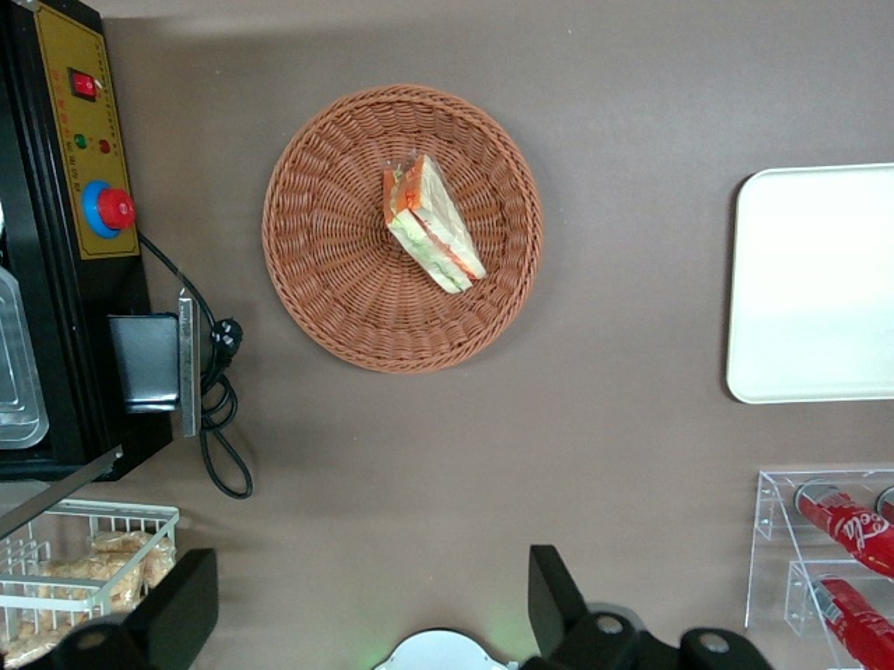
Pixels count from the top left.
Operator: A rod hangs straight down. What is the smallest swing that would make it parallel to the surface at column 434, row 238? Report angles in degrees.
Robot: 41
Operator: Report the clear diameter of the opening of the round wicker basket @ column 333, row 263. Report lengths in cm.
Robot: 27
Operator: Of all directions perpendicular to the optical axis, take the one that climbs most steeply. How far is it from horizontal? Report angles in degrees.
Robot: 11
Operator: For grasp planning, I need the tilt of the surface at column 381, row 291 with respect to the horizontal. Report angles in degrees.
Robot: 0
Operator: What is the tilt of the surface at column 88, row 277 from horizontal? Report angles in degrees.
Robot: 87
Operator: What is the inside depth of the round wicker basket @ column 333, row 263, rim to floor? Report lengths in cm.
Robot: 4
